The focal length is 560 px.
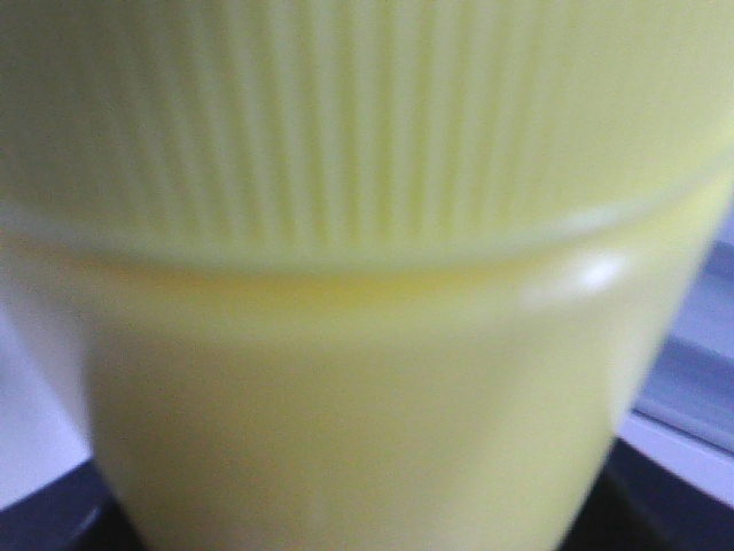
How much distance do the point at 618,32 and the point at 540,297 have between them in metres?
0.04

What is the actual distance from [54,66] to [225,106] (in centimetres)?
2.0

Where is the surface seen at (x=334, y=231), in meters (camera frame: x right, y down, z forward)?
(-0.004, -0.004, 0.073)

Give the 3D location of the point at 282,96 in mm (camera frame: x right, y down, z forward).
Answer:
(-9, -19, 66)

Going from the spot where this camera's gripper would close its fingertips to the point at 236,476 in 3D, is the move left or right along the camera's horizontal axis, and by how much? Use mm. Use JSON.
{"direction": "left", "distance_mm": 18}

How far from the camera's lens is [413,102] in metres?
0.07

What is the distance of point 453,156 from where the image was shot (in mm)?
74

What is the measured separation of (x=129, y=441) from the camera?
70 millimetres

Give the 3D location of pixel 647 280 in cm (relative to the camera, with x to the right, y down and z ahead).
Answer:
(4.9, 0.3, 9.8)

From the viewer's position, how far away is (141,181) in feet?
0.23

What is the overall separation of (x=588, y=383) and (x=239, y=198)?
0.194 feet

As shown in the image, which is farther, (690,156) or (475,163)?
(690,156)

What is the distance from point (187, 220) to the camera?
0.07 metres

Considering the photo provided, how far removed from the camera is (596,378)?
0.293ft

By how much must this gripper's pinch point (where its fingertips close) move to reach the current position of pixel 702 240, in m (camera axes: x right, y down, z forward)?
(0.067, -0.036, 0.001)

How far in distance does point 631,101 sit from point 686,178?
2.8cm

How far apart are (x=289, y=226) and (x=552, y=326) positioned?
41mm

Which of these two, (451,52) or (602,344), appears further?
(602,344)

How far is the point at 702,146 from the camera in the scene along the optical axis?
105 millimetres

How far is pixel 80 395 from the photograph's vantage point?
7.5 cm

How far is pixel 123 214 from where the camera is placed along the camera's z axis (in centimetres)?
7.4

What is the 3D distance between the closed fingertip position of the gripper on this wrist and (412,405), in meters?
0.05

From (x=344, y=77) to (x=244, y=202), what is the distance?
2.0 centimetres
